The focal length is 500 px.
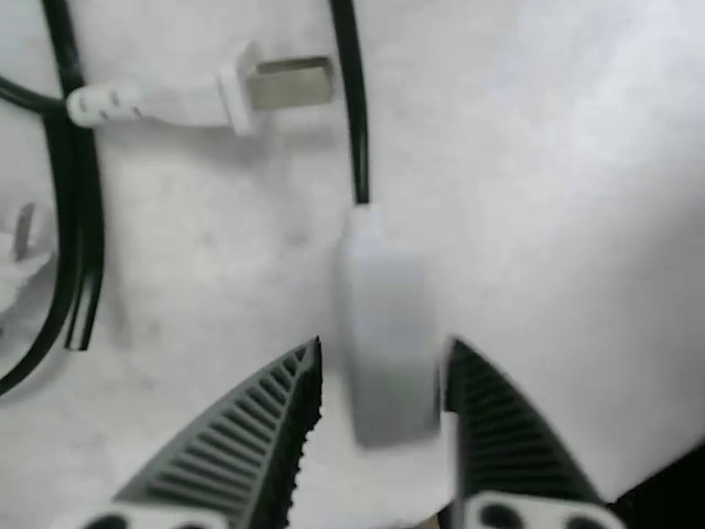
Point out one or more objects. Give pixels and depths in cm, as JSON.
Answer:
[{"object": "loose two-prong plug", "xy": [210, 99], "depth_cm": 9.4}, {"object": "bench", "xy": [573, 165], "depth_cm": 11.9}, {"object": "white outlet socket", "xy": [386, 299], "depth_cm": 12.1}]

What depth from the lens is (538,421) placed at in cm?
9.5

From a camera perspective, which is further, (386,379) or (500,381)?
(386,379)

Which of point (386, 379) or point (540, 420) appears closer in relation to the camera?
point (540, 420)

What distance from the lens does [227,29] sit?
103mm

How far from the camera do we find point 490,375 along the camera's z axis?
11.0 centimetres

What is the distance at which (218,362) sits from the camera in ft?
0.485

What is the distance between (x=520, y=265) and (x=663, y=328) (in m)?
0.050

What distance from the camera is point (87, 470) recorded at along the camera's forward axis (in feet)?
0.560

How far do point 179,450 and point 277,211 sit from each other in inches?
2.34

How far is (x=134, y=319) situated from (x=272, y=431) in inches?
2.61

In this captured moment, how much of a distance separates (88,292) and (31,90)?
0.155 ft

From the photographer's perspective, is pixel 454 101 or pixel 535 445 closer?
pixel 535 445

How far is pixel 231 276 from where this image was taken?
13.3 cm

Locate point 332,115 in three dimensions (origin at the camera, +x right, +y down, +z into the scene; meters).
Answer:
(-0.005, -0.034, 0.112)

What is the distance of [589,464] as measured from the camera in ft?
0.571

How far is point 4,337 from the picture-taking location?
142 mm

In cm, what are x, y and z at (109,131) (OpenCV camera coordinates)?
(-5.5, -3.0, 11.3)
